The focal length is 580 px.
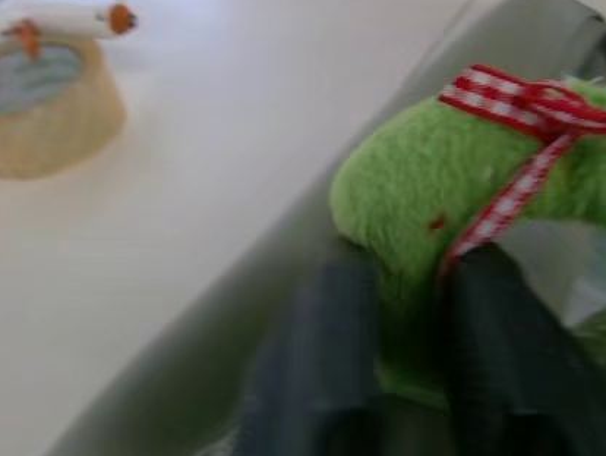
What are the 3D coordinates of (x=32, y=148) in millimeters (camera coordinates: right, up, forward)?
(-166, 49, 367)

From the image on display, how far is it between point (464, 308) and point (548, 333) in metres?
0.011

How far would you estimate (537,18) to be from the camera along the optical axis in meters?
0.175

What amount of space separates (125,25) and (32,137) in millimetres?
91

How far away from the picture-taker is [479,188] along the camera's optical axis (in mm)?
80

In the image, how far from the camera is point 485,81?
84 mm

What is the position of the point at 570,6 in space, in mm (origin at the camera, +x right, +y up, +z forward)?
(87, 72, 178)

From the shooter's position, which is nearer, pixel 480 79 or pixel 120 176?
pixel 480 79

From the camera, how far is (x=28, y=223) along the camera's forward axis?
35.4cm

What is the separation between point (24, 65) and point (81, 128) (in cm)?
5.2

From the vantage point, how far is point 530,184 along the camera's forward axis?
79 millimetres

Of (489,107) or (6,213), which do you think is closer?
(489,107)

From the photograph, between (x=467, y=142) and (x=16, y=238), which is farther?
(x=16, y=238)

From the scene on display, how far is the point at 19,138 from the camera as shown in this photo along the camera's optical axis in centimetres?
36.2

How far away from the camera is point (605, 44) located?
0.585 ft

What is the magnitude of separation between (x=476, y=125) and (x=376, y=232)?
0.021m

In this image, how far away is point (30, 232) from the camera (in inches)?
13.71
